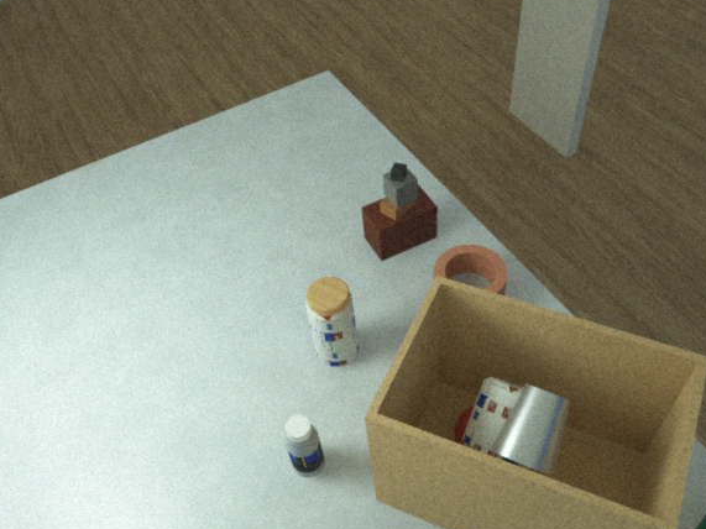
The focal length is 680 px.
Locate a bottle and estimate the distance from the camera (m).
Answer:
(303, 446), 0.814 m

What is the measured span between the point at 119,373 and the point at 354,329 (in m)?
0.359

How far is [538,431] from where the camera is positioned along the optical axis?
0.664m

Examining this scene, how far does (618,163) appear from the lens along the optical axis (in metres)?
2.555

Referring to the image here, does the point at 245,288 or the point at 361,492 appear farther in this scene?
the point at 245,288

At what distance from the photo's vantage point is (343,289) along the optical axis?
0.894m

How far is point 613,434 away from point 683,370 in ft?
0.583

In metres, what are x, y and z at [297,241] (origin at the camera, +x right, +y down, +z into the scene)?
(-0.093, -0.038, 1.149)

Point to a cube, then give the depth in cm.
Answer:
(401,189), 102.9 cm

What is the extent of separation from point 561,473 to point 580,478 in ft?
0.075

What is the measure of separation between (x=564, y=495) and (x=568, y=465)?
0.254m

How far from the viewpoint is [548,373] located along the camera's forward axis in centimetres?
81.9

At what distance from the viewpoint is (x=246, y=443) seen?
91.2cm

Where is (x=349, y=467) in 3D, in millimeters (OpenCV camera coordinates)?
(-5, 265, 876)

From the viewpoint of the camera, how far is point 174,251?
3.797ft

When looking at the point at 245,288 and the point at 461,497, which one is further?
the point at 245,288

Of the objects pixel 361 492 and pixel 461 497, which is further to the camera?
pixel 361 492

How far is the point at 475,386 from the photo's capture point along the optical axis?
0.913 m

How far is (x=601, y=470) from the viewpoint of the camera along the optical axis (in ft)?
2.763
